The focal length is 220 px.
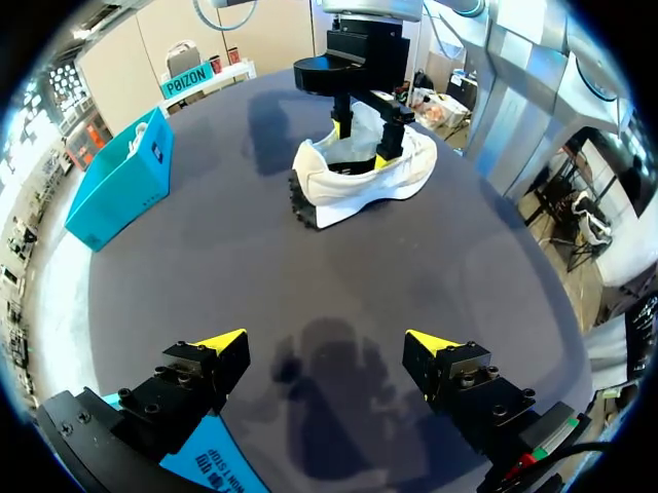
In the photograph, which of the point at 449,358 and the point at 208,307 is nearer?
the point at 449,358

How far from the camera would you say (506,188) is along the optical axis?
0.580m

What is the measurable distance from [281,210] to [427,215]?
24.1 centimetres

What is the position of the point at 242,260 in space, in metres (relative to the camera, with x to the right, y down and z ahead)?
(-0.126, 0.013, 0.306)

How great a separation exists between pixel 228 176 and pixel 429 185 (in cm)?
39.5

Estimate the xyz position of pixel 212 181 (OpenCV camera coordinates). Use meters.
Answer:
(-0.240, -0.147, 0.393)

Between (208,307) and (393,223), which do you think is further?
(393,223)

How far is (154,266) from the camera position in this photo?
30.6cm

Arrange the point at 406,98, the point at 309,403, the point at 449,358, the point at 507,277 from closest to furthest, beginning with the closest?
the point at 449,358 < the point at 309,403 < the point at 507,277 < the point at 406,98

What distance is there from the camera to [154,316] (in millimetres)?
263

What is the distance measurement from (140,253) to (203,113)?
585 millimetres

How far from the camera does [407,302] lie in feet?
0.880

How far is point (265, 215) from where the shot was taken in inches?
13.44

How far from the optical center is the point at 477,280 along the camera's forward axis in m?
0.274

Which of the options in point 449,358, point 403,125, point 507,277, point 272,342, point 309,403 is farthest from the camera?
point 507,277

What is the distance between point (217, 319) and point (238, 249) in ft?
0.367

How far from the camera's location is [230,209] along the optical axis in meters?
0.353

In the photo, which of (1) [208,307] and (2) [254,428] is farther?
(1) [208,307]

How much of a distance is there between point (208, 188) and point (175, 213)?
3.42 inches

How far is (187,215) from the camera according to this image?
0.354 m

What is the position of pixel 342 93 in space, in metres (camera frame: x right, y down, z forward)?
(0.015, -0.150, 0.167)

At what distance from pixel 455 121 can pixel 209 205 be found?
7.943ft

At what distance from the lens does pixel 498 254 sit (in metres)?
0.292
